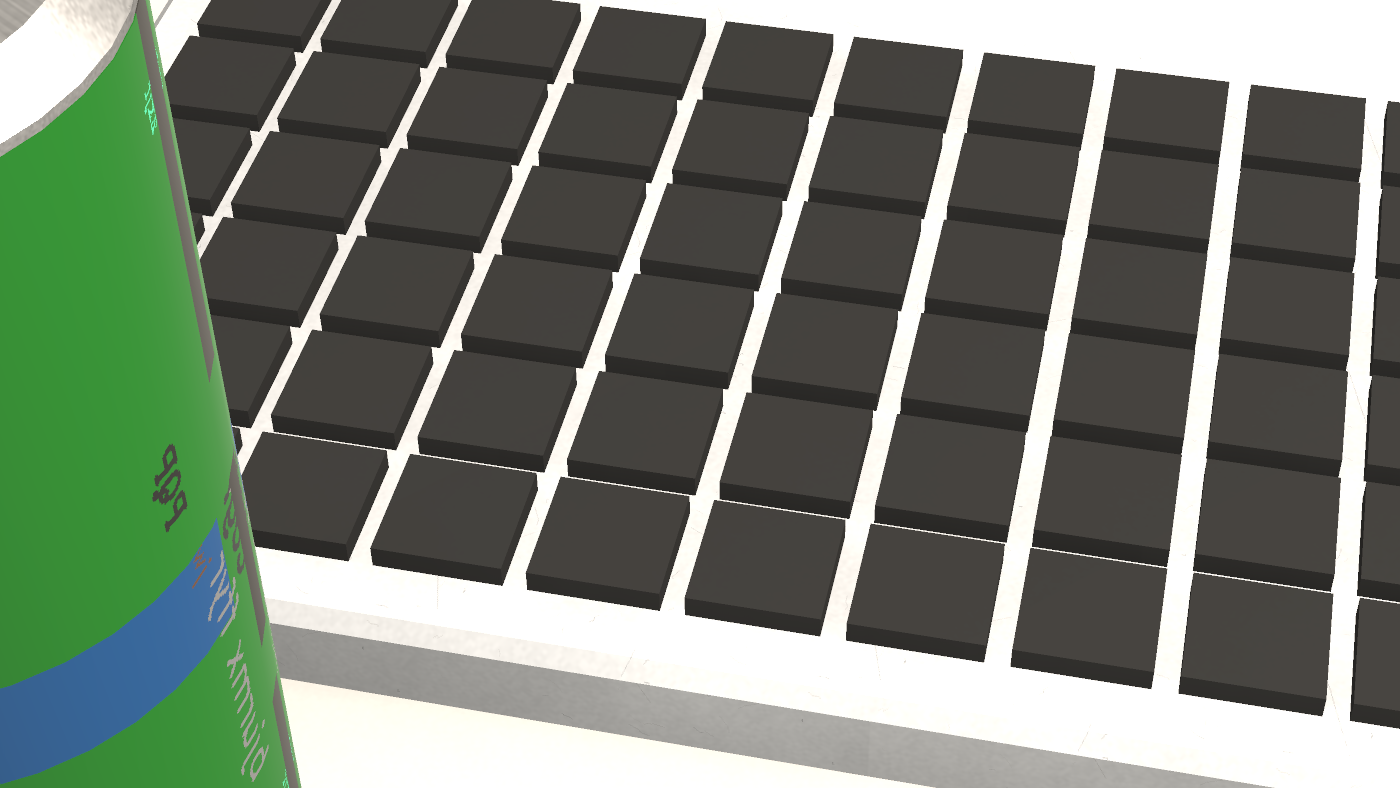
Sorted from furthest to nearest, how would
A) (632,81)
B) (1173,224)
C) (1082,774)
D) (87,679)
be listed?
(632,81) → (1173,224) → (1082,774) → (87,679)

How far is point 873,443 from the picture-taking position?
1.067 feet

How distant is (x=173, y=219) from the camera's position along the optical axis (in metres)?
0.209

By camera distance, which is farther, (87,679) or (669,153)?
(669,153)

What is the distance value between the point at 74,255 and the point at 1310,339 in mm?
186

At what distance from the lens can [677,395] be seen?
32.7 centimetres

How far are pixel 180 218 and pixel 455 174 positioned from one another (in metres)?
0.149

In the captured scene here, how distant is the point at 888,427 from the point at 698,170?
2.09 inches

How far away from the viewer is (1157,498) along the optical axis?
1.029ft

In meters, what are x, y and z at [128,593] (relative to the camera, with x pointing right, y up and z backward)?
(-0.047, -0.017, -0.218)

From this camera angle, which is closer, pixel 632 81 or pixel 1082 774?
pixel 1082 774

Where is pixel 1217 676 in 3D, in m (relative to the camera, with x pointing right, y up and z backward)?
(0.058, -0.032, -0.294)

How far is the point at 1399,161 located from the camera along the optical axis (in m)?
0.359

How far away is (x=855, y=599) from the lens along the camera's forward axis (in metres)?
0.303

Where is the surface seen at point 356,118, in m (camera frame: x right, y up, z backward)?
(-0.048, 0.039, -0.369)

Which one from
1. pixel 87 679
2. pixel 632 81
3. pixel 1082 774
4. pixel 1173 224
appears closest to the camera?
pixel 87 679

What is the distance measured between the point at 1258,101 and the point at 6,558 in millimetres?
217

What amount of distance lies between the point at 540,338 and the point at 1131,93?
0.313 ft

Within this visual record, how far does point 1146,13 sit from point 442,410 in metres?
0.148

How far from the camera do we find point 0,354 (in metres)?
0.194

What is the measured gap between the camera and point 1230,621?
0.982 feet

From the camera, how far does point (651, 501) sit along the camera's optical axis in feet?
1.031
